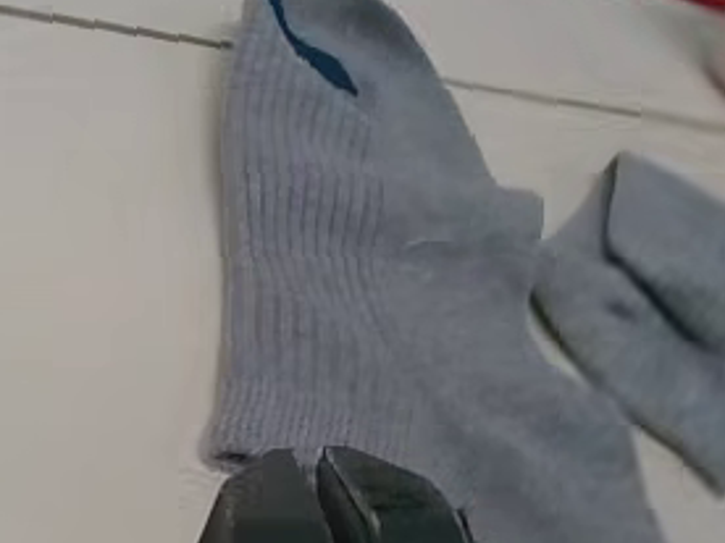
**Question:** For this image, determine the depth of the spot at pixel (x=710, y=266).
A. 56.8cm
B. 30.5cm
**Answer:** B

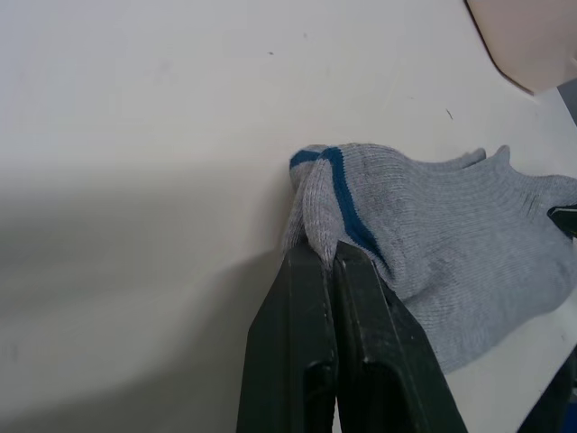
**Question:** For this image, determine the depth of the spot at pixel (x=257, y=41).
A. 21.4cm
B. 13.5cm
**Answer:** B

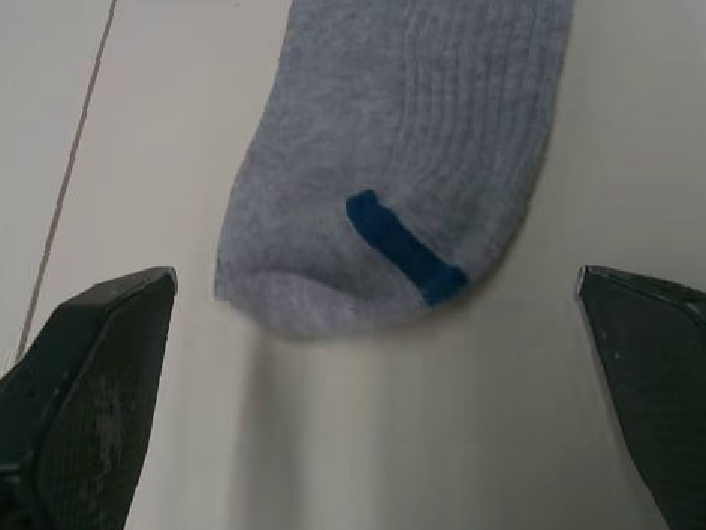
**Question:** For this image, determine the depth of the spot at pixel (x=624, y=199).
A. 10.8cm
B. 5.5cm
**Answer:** A

